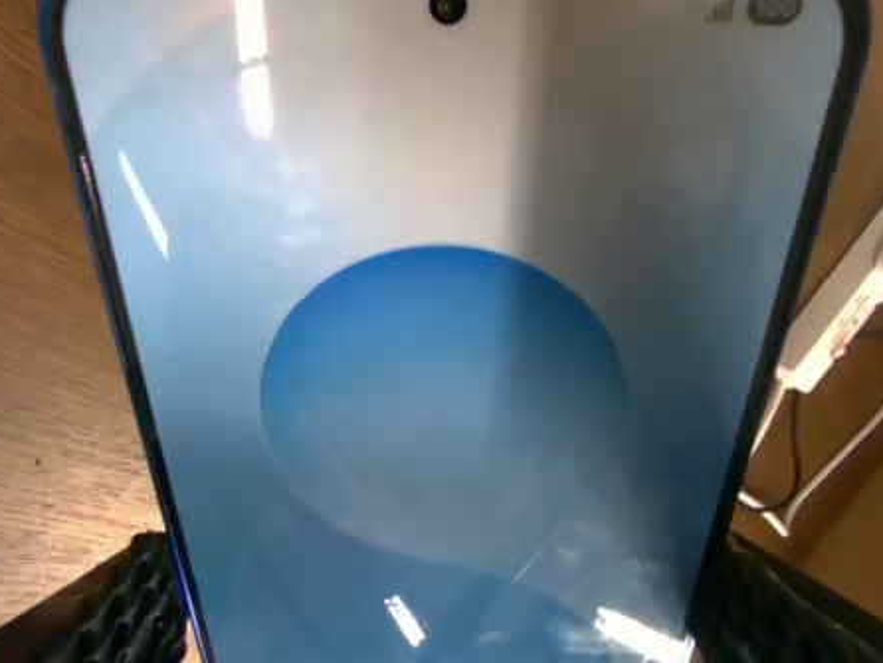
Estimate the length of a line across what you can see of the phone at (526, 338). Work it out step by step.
True size: about 8.3 cm
Edge pixels: (117, 338), (781, 338)
Apparent size = 781 - 117 = 664 px
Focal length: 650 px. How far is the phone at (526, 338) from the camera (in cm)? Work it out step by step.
Depth = focal length * true size / apparent size = 650 * 8.3 / 664 = 8.1 cm
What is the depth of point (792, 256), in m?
0.075
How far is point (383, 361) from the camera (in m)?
0.082
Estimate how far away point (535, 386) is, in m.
0.083
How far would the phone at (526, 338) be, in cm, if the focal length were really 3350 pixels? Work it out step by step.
Depth = focal length * true size / apparent size = 3350 * 8.3 / 664 = 41.9 cm
